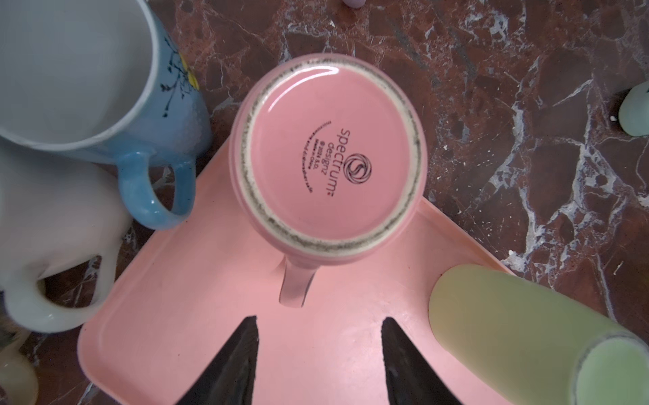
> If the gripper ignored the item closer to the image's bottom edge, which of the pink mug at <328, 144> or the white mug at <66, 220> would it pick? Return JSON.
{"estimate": "the pink mug"}
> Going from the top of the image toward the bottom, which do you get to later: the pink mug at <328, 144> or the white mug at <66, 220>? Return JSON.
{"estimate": "the white mug"}
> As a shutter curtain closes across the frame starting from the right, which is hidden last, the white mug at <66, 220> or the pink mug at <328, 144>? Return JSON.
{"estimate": "the white mug"}
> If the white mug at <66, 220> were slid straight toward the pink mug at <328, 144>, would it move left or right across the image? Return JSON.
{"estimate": "right"}
